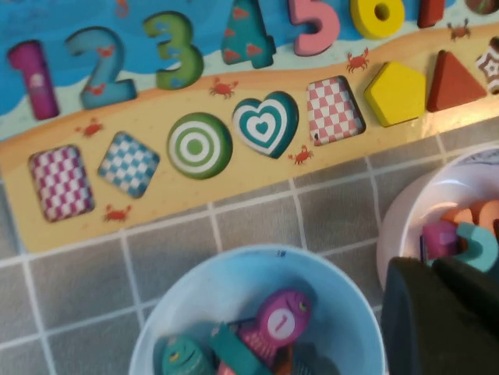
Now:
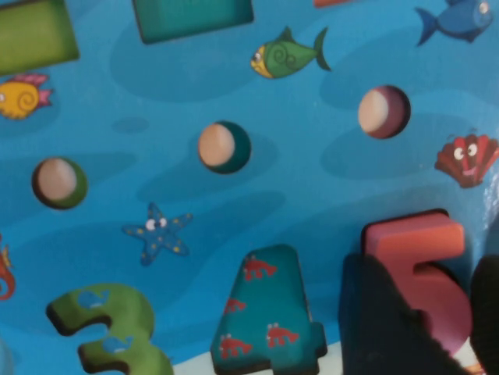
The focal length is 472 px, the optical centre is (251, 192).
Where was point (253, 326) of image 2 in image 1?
[239, 45]
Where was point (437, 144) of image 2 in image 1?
out of view
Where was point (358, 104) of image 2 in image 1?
out of view
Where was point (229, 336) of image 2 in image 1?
[228, 49]
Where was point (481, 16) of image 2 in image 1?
out of view
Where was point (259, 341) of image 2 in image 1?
[243, 52]
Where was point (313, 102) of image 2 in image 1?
out of view
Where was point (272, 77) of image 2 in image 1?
out of view
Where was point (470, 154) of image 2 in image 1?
out of view
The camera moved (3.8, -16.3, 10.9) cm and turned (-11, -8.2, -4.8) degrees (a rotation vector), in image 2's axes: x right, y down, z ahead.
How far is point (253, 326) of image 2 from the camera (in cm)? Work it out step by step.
Same point in image 1: (239, 45)
Lens distortion: small
Corrected for the turn = (239, 45) rotated by (11, 8.2, 4.8) degrees = (326, -62)
Disparity in y = -62 − 326 = -388 px
Pixels from centre = -62 − 192 = -254 px
Depth = (focal length × move down − pixels from centre × move ahead) / disparity = (472 × (-16.3) − (-254) × 10.9) / (-388) = (-7693.6 − (-2768.6)) / (-388) = -4925 / (-388) = 12.7 cm
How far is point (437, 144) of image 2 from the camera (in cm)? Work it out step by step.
Same point in image 1: out of view, so can't triangulate
Depth by eye ≈ 11.9 cm
